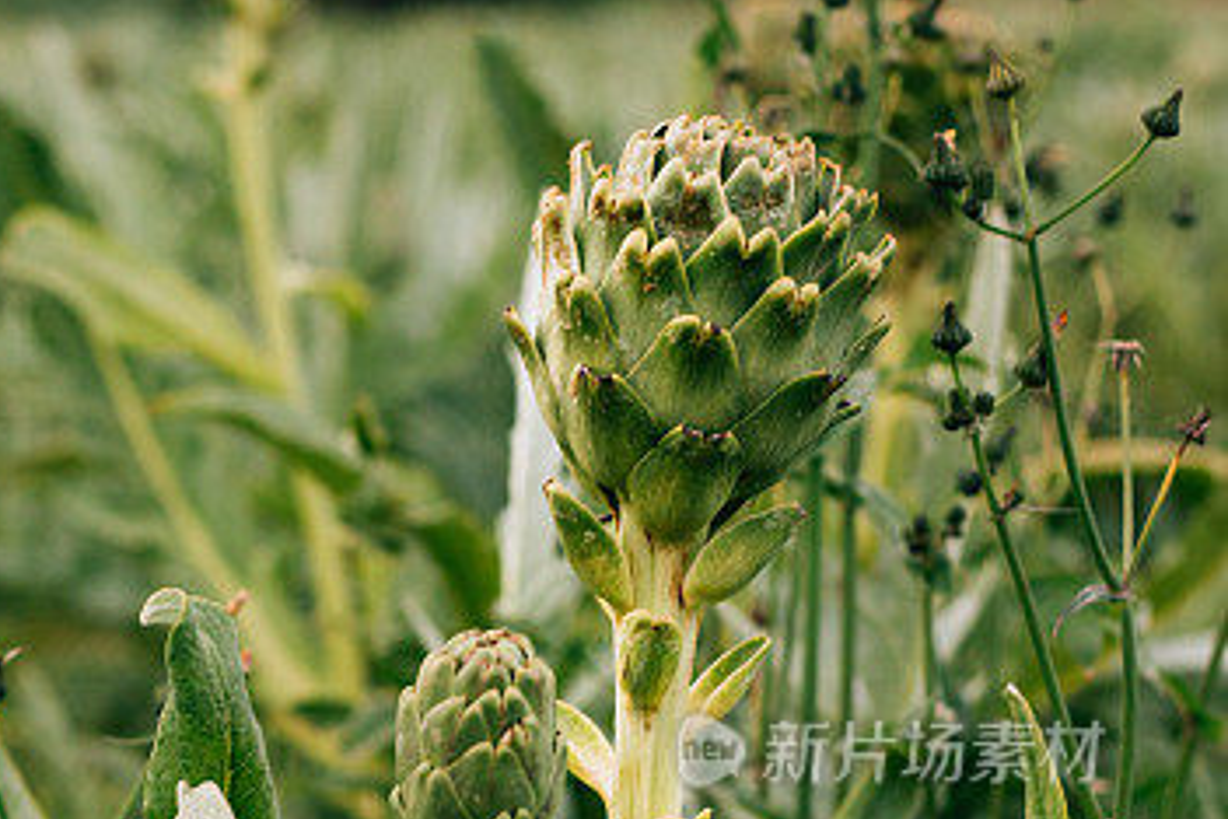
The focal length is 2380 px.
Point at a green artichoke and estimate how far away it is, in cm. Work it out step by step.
Position in the image: (697, 320)
Endpoints: (610, 565), (757, 131)
Apparent span = √((757 - 610)² + (565 - 131)²) = 458 px
Actual span ≈ 9.8 cm
Depth = focal length × actual span / apparent span = 2380 × 9.8 / 458 = 50.9 cm
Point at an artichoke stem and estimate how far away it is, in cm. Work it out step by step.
Position in the image: (281, 323)
Endpoints: (232, 1), (344, 694)
Apparent span = √((344 - 232)² + (694 - 1)²) = 702 px
Actual span ≈ 30.3 cm
Depth = focal length × actual span / apparent span = 2380 × 30.3 / 702 = 102.7 cm
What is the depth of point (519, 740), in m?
0.511
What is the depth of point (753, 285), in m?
0.502
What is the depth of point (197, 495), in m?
1.002
